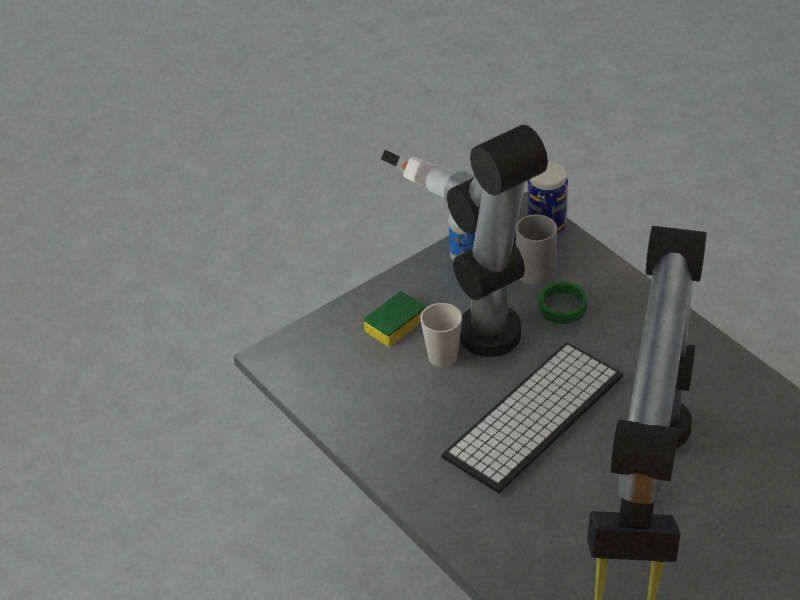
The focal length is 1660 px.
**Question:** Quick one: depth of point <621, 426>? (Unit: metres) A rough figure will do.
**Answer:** It's 2.4 m away.

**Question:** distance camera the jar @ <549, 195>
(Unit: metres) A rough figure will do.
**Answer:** It's 3.3 m away.

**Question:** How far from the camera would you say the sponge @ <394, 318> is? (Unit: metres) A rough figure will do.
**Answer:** About 3.1 m from the camera.

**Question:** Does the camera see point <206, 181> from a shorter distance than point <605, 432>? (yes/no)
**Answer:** No

